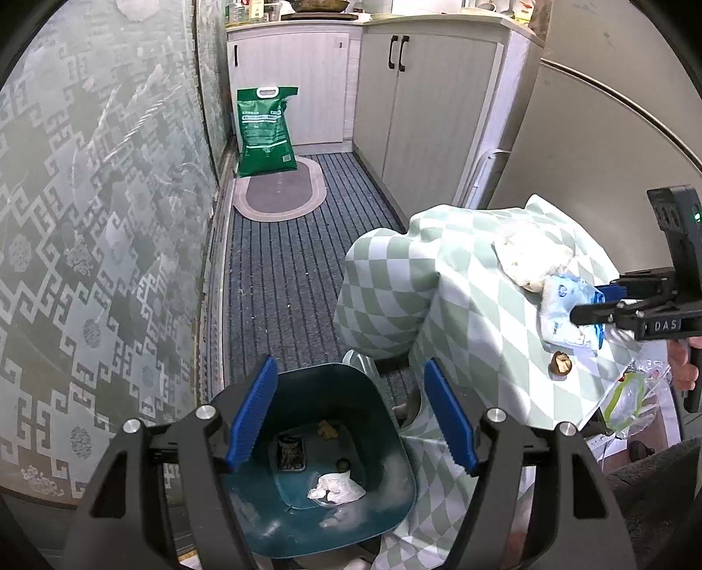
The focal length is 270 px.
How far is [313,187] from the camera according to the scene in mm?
1065

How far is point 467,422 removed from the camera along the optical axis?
71 mm

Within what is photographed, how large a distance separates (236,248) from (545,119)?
35.80 inches

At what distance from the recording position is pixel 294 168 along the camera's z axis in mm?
1147

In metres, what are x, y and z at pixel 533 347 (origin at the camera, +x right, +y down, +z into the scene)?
(0.137, 0.043, 0.163)

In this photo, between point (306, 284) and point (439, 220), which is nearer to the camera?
point (439, 220)

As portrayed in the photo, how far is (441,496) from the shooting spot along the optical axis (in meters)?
0.190

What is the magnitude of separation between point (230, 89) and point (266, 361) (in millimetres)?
1294

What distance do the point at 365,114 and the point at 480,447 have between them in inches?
49.52

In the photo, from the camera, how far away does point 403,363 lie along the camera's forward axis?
0.627 metres

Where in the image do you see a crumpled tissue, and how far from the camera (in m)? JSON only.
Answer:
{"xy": [336, 486], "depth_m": 0.429}

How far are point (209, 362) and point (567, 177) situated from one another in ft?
2.566

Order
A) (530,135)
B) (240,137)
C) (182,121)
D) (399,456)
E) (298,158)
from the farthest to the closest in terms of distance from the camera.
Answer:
(298,158) → (240,137) → (182,121) → (530,135) → (399,456)

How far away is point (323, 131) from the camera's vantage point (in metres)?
1.184

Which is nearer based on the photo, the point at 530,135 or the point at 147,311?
the point at 147,311

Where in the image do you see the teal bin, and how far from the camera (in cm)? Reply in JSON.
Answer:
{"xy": [394, 491], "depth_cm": 29.6}

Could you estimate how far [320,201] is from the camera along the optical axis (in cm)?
100.5

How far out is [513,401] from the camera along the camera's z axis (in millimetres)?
139

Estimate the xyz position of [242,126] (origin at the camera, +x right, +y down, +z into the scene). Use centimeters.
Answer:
(-46.6, -71.7, 95.8)
